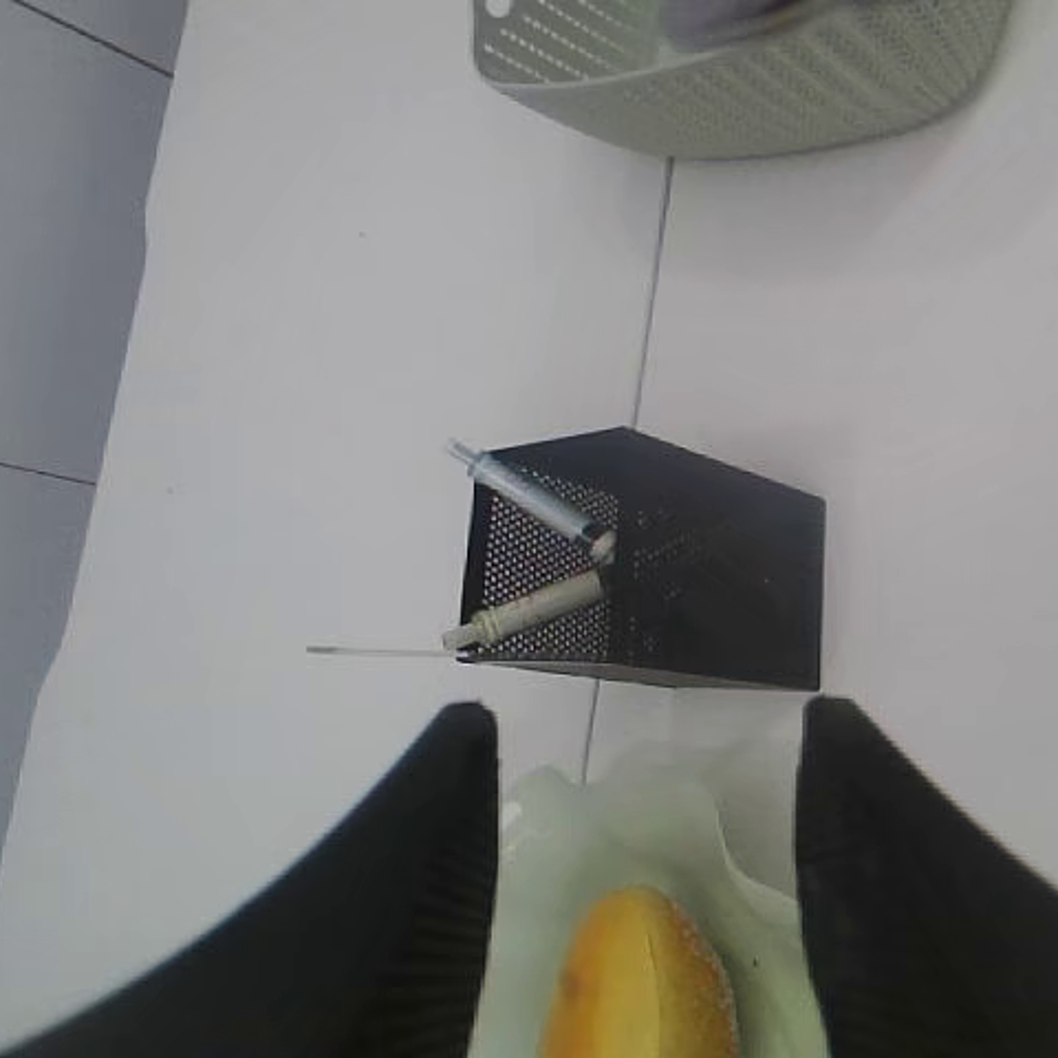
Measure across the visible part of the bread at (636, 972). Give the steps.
True size ≈ 5.2 cm
Opposite edges: (563, 972), (721, 972)
Size in pixels = 721 - 563 = 158 px
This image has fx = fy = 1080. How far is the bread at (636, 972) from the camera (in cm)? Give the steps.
Depth = focal length * true size / size in pixels = 1080 * 5.2 / 158 = 35.5 cm
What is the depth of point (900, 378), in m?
0.386
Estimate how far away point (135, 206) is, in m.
0.911
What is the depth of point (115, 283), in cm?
89.8
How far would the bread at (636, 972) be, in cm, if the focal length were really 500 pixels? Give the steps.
Depth = focal length * true size / size in pixels = 500 * 5.2 / 158 = 16.5 cm
